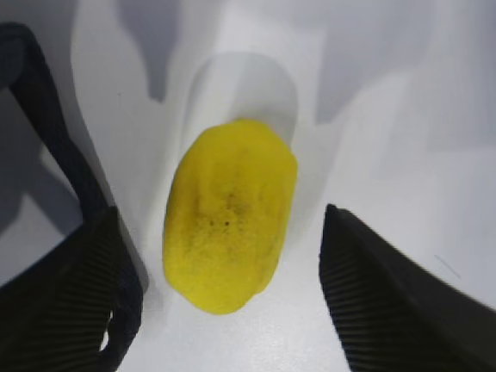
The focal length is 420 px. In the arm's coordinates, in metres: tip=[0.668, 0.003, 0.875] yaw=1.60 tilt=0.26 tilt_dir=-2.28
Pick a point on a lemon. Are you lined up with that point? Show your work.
Lemon: pixel (229, 207)
Spot straight below the gripper: (224, 223)
Offset right in the picture ≈ 0.002 m
Offset up in the picture ≈ 0.005 m
Picture right, in the arm's axes = (cos(yaw), sin(yaw)) = (cos(1.60), sin(1.60)) = (-0.029, 1.000)
Picture up, in the arm's axes = (-sin(yaw), cos(yaw)) = (-1.000, -0.029)
Move = offset right × picture right + offset up × picture up = 0.002 × (-0.029, 1.000) + 0.005 × (-1.000, -0.029) = (-0.005, 0.002) m
New position = tip + move = (0.668, 0.003) + (-0.005, 0.002) = (0.663, 0.005) m
Distance to move = √((-0.005)² + 0.002²) = 0.005 m
Lined up (within 0.02 m)? 0.005 < 0.02, so yes
